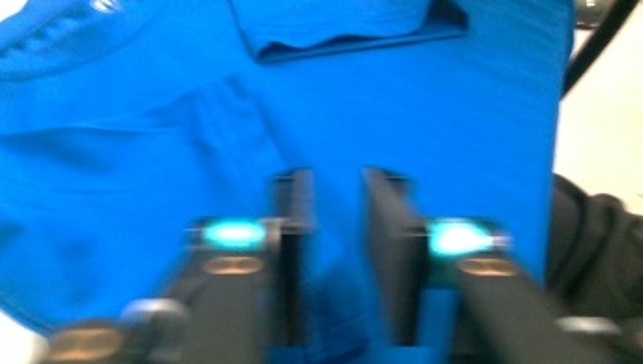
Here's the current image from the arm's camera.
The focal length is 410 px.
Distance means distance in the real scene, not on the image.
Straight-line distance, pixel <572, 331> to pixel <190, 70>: 0.18 meters.
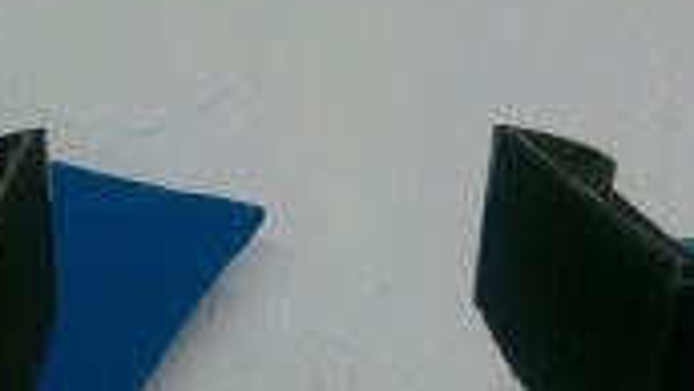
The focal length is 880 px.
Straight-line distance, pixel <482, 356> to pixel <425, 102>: 0.09 meters.
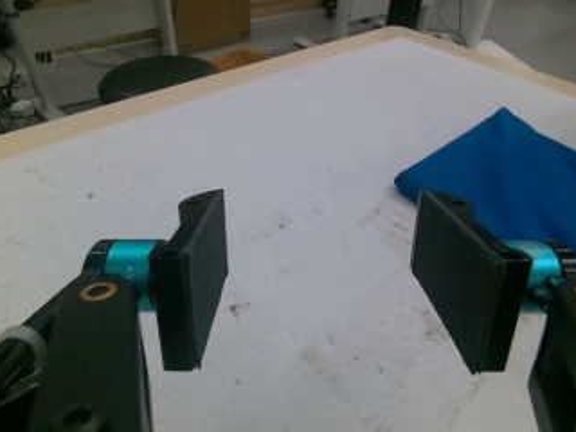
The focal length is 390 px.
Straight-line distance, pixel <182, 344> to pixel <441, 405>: 0.17 meters.
